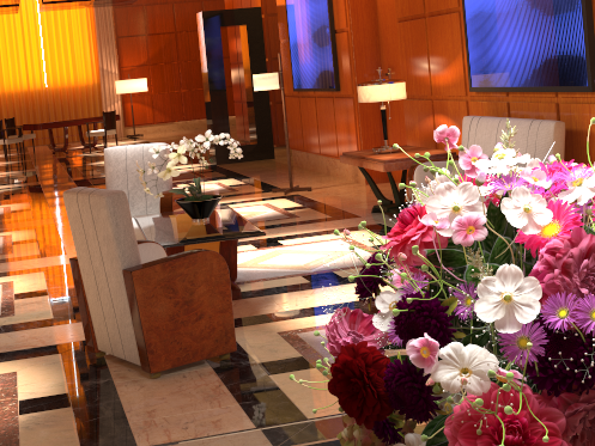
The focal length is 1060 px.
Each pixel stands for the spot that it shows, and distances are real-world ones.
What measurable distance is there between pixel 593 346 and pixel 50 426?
385 centimetres

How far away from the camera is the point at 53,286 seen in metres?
8.08

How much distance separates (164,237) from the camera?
266 inches

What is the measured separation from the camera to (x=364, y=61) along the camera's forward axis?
12524 mm

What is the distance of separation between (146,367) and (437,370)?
418cm

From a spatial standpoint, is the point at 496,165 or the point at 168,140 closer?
the point at 496,165

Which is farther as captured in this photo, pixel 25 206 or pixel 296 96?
pixel 296 96

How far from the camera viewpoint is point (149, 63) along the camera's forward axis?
28072 mm

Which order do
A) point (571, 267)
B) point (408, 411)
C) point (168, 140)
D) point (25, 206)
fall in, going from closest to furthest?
point (571, 267)
point (408, 411)
point (25, 206)
point (168, 140)

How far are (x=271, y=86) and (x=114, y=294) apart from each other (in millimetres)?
7088

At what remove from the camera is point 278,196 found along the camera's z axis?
40.5 feet

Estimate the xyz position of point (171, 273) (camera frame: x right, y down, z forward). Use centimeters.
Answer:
(-63, 25, 537)

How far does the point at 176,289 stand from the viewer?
5396 millimetres

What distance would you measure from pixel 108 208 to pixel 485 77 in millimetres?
4651

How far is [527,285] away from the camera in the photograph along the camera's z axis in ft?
4.28

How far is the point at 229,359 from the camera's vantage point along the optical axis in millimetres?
5667

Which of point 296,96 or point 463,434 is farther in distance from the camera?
point 296,96

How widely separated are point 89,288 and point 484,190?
14.1ft

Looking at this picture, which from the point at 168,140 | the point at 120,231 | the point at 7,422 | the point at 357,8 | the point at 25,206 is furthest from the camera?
the point at 168,140

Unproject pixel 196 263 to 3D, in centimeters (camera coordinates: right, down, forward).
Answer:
(-52, 21, 546)

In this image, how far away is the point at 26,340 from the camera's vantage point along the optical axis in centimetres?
645

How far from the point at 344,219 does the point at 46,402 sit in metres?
5.33

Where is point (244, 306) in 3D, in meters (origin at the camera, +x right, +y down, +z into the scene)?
(-0.34, 0.53, 6.85)
